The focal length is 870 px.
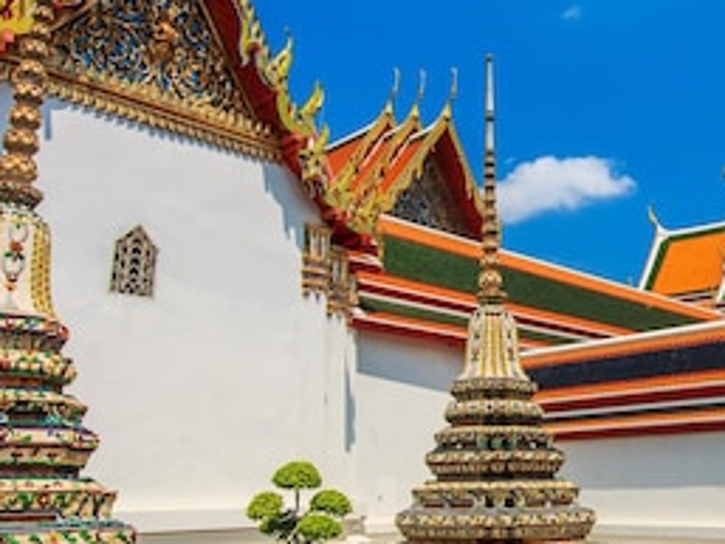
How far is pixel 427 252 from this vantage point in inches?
579

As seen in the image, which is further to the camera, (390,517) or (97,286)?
(390,517)

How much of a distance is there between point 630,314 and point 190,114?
11.7 meters

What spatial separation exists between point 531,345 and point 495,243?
6.89m

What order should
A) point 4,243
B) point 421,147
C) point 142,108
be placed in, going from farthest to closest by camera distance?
point 421,147, point 142,108, point 4,243

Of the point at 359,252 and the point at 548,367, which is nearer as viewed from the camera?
the point at 359,252

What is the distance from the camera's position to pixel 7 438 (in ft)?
17.4

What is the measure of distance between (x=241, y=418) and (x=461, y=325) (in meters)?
4.56

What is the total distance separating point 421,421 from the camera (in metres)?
12.8

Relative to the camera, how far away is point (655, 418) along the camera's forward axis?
37.4 ft

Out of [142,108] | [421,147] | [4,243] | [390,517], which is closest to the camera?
[4,243]

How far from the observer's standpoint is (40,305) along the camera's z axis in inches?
233

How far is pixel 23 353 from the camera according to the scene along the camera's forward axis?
559cm

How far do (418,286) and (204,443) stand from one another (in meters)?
5.03

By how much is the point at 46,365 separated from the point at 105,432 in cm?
334

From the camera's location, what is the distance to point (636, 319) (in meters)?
18.4

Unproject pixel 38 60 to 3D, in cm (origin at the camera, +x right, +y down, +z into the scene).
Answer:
(-215, -144, 629)

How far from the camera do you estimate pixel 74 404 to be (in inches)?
224

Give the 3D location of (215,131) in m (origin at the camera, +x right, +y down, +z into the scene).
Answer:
(-1.58, -1.59, 10.13)

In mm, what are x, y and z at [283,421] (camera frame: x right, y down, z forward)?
(-806, 1634, 9885)

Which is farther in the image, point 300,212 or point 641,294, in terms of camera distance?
point 641,294

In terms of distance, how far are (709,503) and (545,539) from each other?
425 centimetres

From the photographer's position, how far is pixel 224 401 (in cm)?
954
